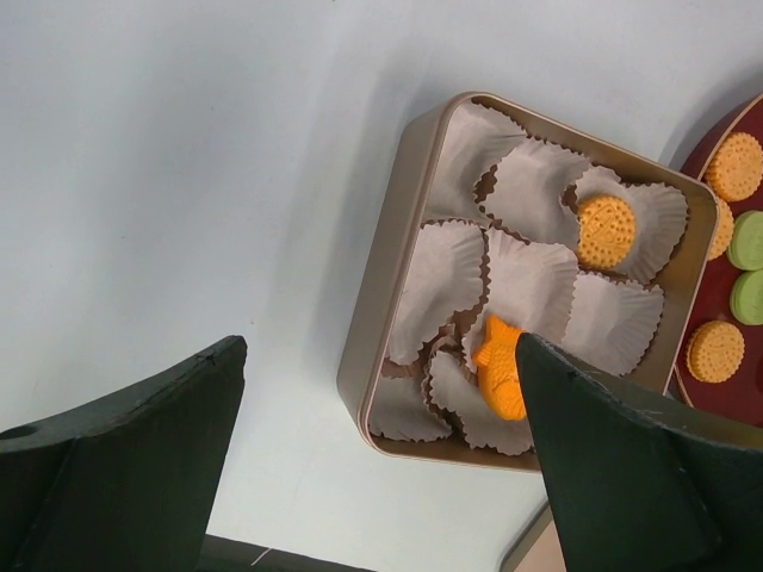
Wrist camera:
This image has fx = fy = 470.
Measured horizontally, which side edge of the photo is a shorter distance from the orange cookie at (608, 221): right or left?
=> Right
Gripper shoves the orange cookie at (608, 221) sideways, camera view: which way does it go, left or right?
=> Right
